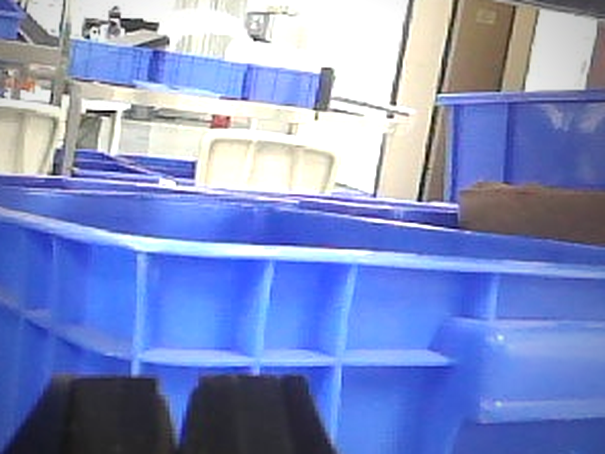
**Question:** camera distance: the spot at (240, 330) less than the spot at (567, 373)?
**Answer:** Yes

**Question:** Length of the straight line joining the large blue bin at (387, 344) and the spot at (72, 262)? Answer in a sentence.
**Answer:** The vector from the large blue bin at (387, 344) to the spot at (72, 262) has a length of 9.3 cm.

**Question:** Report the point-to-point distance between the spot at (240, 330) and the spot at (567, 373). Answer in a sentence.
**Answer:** The estimated distance from the spot at (567, 373) to the spot at (240, 330) is 10.9 cm.

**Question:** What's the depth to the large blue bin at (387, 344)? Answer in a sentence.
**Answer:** The large blue bin at (387, 344) has a depth from the camera of 29.9 cm.

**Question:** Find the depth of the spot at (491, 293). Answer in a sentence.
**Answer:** In camera coordinates, the spot at (491, 293) has a depth of 31.4 cm.

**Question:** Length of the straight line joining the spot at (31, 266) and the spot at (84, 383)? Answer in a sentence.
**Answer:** From the spot at (31, 266) to the spot at (84, 383) it is 20.4 cm.

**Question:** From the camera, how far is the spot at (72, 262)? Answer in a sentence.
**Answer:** Measured from the camera, the spot at (72, 262) is 28.0 cm away.

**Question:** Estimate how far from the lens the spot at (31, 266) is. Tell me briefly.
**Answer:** The depth of the spot at (31, 266) is 30.3 cm.

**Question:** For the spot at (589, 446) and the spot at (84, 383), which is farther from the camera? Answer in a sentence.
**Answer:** From the camera's viewpoint, the farther of the spot at (589, 446) and the spot at (84, 383) is the spot at (589, 446).

